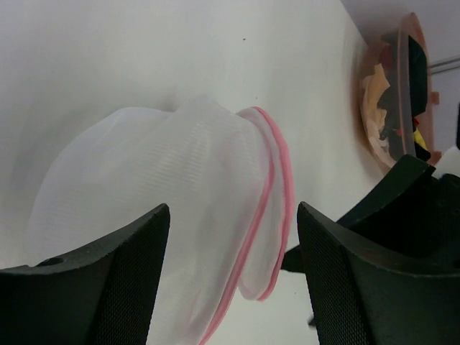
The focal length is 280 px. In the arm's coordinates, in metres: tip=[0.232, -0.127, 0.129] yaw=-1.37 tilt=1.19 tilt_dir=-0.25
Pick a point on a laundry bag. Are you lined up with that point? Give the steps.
Laundry bag: at (139, 170)
Going straight down, the gripper lands at: (127, 208)
Error right in the picture ≈ 0.010 m
Error up in the picture ≈ 0.032 m
Picture right, in the arm's axes = (cos(yaw), sin(yaw)) = (cos(-1.37), sin(-1.37)) = (0.199, -0.980)
Picture up, in the arm's axes = (-sin(yaw), cos(yaw)) = (0.980, 0.199)
Move = error right × picture right + error up × picture up = 0.010 × (0.199, -0.980) + 0.032 × (0.980, 0.199) = (0.033, -0.003) m
New position = tip + move = (0.232, -0.127) + (0.033, -0.003) = (0.265, -0.130) m
Distance to move = √(0.033² + (-0.003)²) = 0.033 m
Lined up (within 0.02 m)? 0.033 ≥ 0.02, so no
